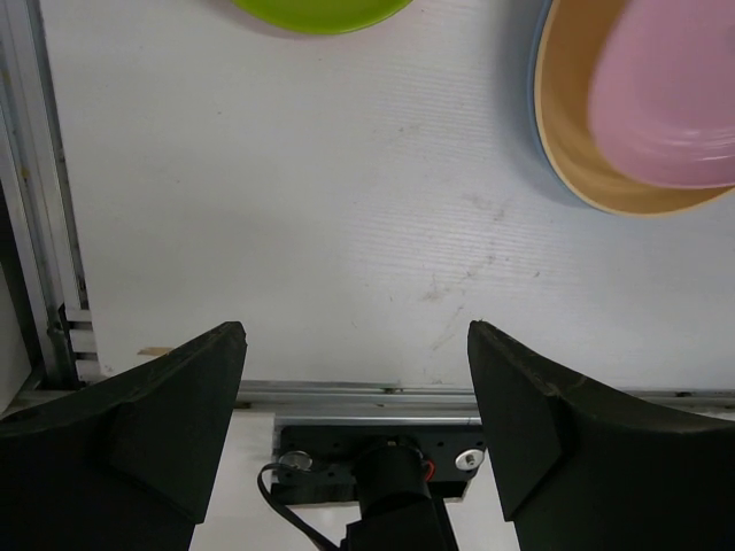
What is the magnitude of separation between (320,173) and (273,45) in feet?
0.255

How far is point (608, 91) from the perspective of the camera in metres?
0.284

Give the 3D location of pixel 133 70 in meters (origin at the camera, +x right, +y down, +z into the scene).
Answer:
(-0.131, -0.117, 0.246)

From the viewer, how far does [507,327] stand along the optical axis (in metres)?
0.376

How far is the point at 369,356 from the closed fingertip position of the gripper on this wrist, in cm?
22.5

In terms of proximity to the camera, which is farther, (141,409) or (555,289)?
(555,289)

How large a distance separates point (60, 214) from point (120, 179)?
0.060 metres

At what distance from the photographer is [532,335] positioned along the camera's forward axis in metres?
0.385

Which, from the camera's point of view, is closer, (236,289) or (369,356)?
(236,289)

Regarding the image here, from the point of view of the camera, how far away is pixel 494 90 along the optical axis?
279 millimetres

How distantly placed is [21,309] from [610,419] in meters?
0.435

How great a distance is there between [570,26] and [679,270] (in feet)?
0.752

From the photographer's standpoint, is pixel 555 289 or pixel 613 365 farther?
pixel 613 365

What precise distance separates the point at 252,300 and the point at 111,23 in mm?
184

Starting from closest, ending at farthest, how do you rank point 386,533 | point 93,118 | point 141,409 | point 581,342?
point 141,409
point 93,118
point 386,533
point 581,342

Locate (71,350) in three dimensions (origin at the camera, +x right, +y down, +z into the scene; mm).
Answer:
(-234, 54, 348)

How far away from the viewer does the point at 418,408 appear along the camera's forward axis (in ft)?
1.347

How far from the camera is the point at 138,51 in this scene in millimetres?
242

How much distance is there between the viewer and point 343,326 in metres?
0.352

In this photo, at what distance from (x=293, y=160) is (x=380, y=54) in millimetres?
81

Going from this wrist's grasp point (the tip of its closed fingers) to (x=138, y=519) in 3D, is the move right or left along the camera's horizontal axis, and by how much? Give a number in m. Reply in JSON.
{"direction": "left", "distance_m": 0.037}

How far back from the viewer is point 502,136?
29.4 cm

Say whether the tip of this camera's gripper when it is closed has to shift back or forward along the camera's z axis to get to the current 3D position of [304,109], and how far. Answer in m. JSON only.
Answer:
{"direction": "forward", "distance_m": 0.119}

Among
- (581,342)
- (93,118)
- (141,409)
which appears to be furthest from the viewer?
(581,342)

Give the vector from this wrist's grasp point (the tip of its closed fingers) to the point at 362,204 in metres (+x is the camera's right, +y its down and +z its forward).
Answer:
(0.000, -0.068, 0.155)

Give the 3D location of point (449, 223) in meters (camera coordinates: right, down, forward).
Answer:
(0.056, -0.042, 0.320)

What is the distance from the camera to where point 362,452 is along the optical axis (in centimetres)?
40.6
